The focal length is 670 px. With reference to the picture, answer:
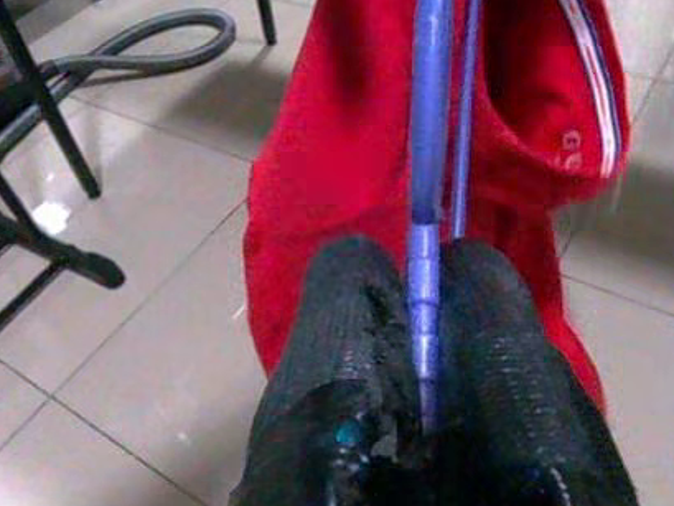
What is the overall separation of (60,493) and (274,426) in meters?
0.994

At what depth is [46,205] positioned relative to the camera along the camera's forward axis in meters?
1.337

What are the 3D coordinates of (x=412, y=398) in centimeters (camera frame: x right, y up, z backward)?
(0.7, -1.4, -6.5)

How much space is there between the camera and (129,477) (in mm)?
929

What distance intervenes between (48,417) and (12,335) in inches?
7.71

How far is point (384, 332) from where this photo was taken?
6.9 cm

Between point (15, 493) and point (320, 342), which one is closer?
point (320, 342)

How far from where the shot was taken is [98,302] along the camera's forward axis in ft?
3.734

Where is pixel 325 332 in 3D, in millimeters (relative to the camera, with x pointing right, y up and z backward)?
(-1, -8, -68)

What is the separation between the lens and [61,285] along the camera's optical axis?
118.2 centimetres

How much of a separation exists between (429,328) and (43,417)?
3.483 ft

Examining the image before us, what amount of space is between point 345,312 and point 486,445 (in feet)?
0.063

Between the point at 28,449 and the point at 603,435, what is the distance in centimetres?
106.5

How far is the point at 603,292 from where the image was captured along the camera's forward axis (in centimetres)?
97.9

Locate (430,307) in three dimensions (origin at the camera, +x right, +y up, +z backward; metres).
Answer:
(0.011, -0.006, -0.078)

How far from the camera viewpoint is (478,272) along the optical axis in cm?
7.9

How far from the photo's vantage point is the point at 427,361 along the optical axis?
7.3 cm

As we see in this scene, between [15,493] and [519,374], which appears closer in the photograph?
[519,374]

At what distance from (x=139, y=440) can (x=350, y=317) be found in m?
0.967

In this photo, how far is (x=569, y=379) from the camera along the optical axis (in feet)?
0.219
